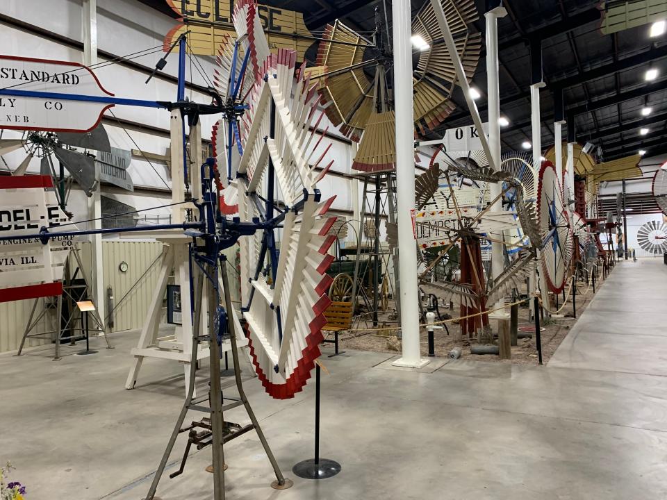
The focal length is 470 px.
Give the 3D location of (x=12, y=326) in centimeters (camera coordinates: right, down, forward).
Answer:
(-486, 116, 703)

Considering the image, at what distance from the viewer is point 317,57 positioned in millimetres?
7668

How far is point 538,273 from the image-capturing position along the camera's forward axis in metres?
5.96

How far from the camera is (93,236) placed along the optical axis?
8.20 m

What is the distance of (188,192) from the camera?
4879mm

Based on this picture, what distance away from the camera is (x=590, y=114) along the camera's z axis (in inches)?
864

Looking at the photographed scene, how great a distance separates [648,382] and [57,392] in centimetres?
587

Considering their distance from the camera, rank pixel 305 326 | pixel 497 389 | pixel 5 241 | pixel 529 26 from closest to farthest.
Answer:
pixel 305 326 → pixel 5 241 → pixel 497 389 → pixel 529 26

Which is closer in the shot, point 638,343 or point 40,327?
point 638,343

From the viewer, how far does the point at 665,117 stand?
23.9m

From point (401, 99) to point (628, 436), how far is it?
385 cm

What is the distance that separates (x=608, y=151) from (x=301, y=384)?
34.7 metres

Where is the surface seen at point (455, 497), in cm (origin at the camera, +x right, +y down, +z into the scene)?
(65, 132, 247)

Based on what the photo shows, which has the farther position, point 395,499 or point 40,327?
point 40,327

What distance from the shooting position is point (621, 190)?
33.3 meters

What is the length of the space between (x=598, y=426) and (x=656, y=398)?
1.05m

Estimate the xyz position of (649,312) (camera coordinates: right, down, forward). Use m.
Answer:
(6.04, 1.20, 8.88)

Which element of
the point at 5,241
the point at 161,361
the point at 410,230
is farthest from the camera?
the point at 161,361

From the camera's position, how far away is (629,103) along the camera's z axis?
2164 centimetres

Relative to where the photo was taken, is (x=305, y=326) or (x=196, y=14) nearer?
(x=305, y=326)

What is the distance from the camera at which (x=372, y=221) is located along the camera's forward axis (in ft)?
48.7

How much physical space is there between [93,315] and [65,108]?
5649 millimetres

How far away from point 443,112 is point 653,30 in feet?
28.9
